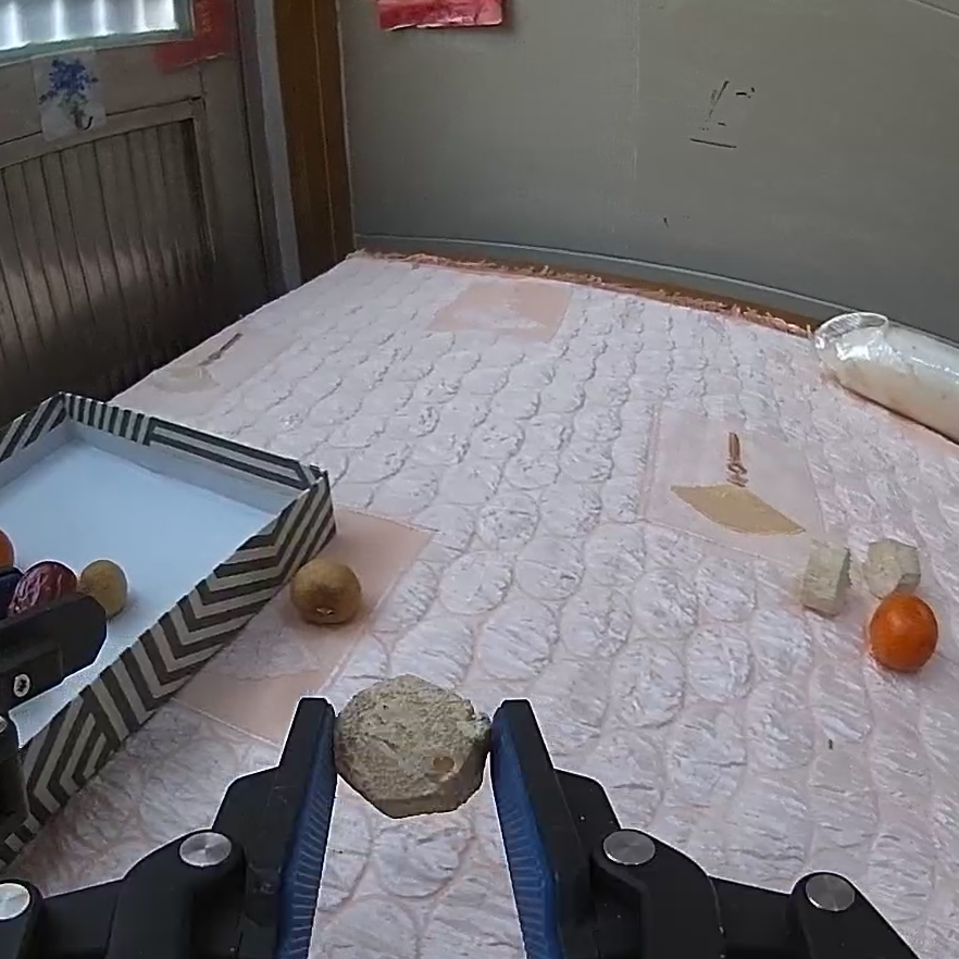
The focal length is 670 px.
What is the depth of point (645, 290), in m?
0.586
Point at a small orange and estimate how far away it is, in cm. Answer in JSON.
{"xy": [899, 631], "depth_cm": 22.5}
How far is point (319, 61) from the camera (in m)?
0.668
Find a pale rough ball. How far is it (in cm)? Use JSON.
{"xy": [410, 743], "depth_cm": 11.0}
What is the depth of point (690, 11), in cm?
49.3
